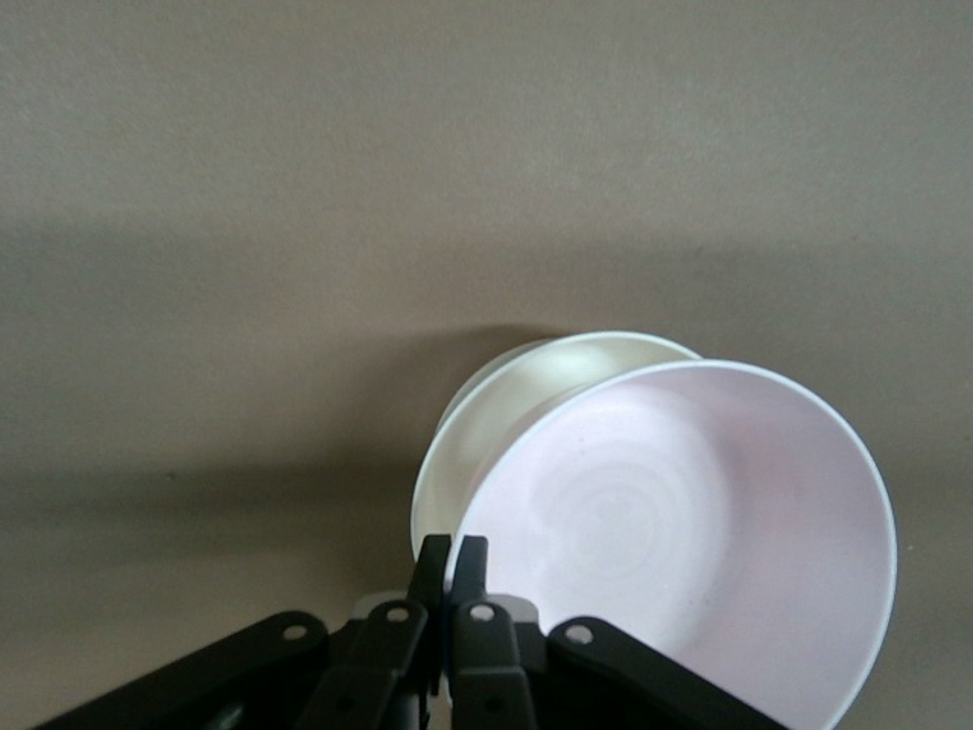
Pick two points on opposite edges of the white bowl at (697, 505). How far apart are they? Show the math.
True size ≈ 11.6 cm
Edge pixels: (508, 441), (893, 594)
Apparent size = sqrt((893 - 508)^2 + (594 - 441)^2) = 414 px
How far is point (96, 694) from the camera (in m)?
0.209
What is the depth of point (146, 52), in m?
0.167
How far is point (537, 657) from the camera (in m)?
0.111
